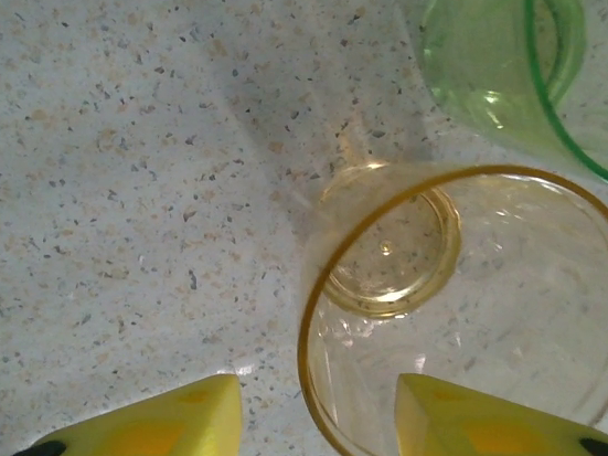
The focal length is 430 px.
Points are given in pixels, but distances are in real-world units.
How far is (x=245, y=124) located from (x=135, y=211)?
49mm

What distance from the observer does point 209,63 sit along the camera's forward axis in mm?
141

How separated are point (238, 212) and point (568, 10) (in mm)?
131

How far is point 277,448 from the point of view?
7.14 inches

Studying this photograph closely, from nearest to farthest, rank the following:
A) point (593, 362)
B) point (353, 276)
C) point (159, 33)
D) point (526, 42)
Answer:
point (526, 42) < point (159, 33) < point (353, 276) < point (593, 362)

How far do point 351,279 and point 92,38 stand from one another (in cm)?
11.9

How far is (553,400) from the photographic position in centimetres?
18.8

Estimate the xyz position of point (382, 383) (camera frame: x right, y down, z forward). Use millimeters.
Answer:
(33, 65, 178)

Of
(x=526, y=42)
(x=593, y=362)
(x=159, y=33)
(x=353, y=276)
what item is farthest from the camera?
(x=593, y=362)

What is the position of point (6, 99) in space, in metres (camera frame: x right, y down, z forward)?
(-0.095, -0.041, 0.139)

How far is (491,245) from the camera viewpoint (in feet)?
0.545

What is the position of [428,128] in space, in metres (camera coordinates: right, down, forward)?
(0.044, -0.035, 0.152)

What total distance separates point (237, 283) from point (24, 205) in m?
0.077

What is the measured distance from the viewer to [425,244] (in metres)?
0.163

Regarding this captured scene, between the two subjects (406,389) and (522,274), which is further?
(522,274)

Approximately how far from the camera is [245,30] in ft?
0.458

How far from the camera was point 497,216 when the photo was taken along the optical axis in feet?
0.535

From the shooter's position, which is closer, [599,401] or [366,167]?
[366,167]

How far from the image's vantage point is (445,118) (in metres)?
0.152

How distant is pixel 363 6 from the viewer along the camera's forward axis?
0.140 meters

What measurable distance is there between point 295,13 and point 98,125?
0.242ft

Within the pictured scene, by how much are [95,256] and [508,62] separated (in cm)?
14.1

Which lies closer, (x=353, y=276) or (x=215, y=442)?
(x=215, y=442)
